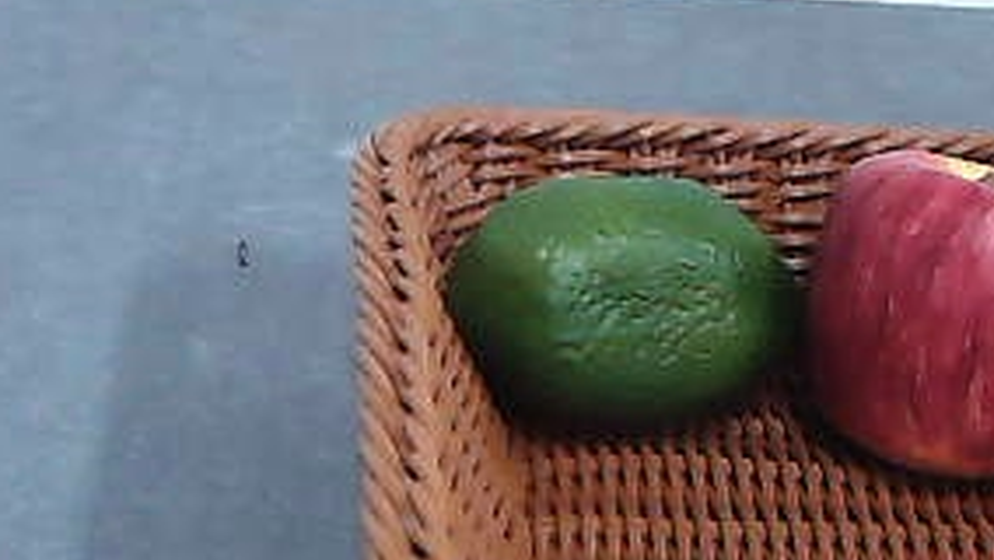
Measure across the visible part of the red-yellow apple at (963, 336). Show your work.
True size ≈ 6.6 cm
Edge pixels: (939, 469), (993, 170)
Apparent size = √((993 − 939)² + (469 − 170)²) = 304 px
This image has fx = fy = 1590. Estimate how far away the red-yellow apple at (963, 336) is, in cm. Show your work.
Distance = focal length × true size / apparent size = 1590 × 6.6 / 304 = 34.5 cm
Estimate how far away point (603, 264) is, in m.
0.34
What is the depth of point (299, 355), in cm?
41.9
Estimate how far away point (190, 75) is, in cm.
58.1
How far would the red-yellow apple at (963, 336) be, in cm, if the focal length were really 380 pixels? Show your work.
Distance = focal length × true size / apparent size = 380 × 6.6 / 304 = 8.2 cm
